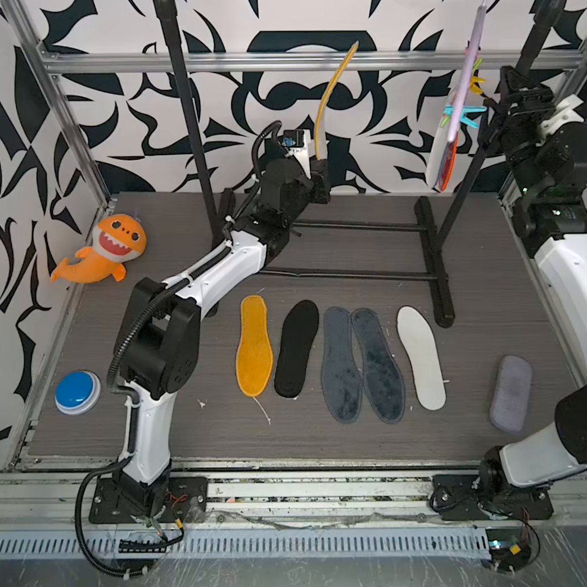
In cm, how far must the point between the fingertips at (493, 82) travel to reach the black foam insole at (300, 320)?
60.6
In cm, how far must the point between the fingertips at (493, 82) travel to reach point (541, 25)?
9.7
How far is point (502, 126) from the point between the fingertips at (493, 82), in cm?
10.4
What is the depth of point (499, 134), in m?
0.64
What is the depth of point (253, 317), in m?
0.98
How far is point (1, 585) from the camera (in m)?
0.68
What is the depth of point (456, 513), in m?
0.72
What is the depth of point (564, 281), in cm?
52.1
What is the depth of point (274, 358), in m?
0.91
